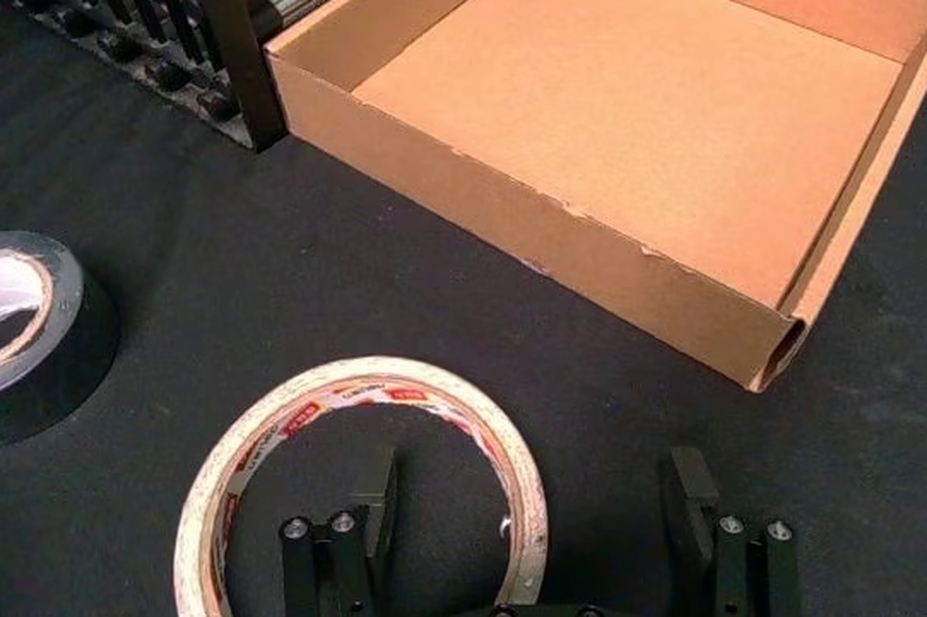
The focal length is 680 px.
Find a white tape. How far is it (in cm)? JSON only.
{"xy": [356, 390], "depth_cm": 19.8}
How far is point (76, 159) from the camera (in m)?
0.258
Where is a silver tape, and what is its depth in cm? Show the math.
Position in the image: (79, 346)
Edge pixels: (38, 235), (38, 433)
Apparent span = 433 - 235 = 198 px
Actual span: about 5.9 cm
Depth = focal length * actual span / apparent span = 680 * 5.9 / 198 = 20.3 cm
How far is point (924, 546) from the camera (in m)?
0.177
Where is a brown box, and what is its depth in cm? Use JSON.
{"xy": [471, 176], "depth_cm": 21.4}
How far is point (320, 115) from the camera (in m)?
0.244
